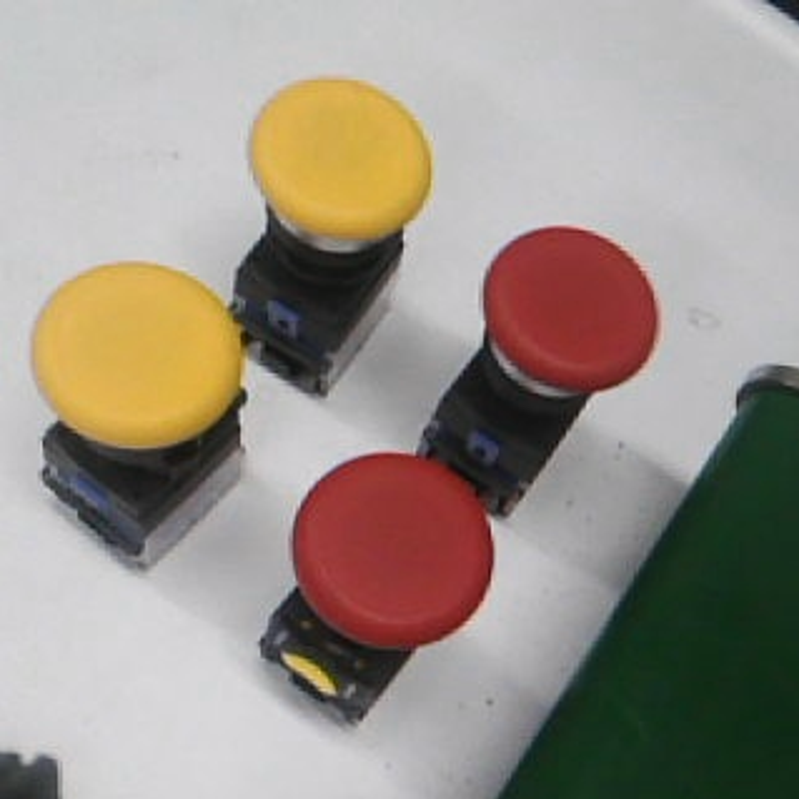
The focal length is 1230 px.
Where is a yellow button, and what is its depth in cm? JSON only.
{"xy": [136, 344], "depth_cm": 23.5}
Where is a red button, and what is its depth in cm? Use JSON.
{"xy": [391, 549], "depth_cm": 23.3}
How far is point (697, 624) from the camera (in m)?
0.25
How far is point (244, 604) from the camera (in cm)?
29.8
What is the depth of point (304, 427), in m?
0.32
